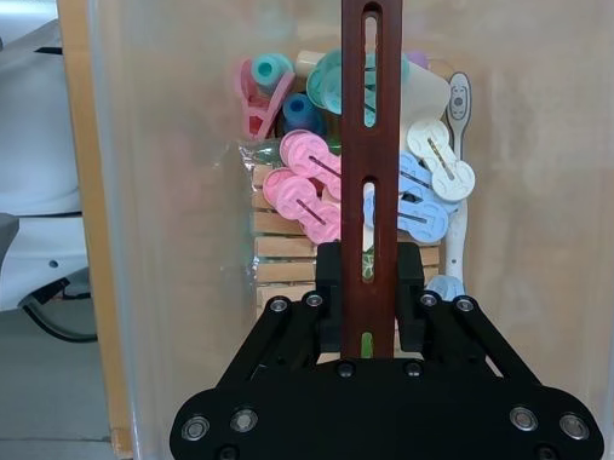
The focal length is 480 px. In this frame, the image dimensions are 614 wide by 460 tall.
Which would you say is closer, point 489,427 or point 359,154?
point 489,427

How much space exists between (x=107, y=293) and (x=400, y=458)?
1.041ft

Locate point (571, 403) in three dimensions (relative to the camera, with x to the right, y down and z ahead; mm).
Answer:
(63, 41, 110)

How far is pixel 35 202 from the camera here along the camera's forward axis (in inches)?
19.14

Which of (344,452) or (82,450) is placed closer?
(344,452)

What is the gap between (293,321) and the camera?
152mm

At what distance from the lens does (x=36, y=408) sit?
3.071ft

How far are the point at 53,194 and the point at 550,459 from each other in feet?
1.64

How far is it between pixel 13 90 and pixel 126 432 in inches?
13.01

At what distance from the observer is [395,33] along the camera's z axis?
14.9 centimetres

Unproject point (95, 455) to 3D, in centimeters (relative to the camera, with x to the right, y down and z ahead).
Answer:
(-40.8, 43.6, 95.7)

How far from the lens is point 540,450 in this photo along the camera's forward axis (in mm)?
103

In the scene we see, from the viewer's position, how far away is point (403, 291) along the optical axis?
0.517 ft

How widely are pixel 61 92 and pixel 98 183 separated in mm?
174

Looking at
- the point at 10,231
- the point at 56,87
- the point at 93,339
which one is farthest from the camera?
the point at 93,339

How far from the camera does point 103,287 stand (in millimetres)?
370

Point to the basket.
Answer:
(132,220)

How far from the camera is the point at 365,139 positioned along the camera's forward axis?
155mm

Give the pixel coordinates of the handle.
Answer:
(369, 101)
